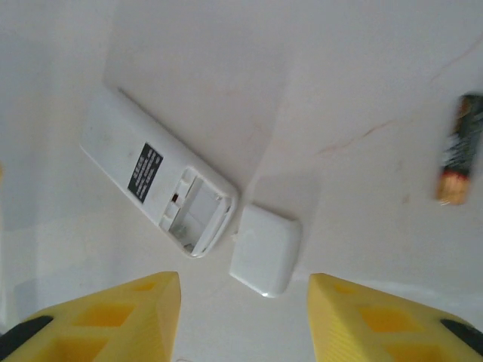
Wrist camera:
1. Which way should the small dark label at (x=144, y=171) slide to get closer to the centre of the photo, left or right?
right
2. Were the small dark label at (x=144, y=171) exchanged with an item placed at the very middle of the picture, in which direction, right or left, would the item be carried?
left
